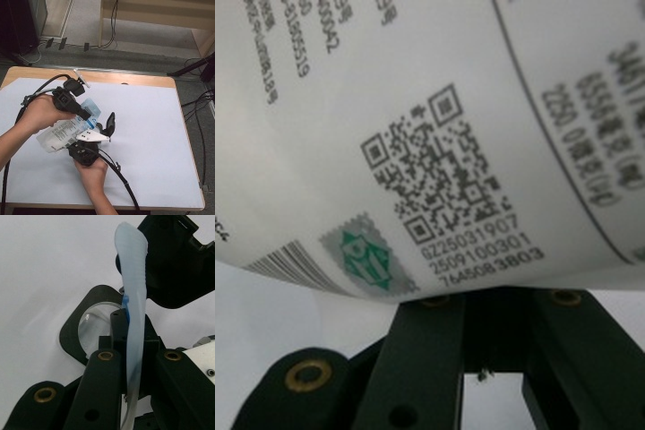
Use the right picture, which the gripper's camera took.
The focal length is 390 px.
- Relative to the camera, is point (244, 323) nearer than point (624, 296)?
- no
- Relative to the camera, is point (339, 330) nearer than point (287, 300)?
- yes
- Relative to the camera, is point (228, 269) nearer than point (321, 307)?
- no
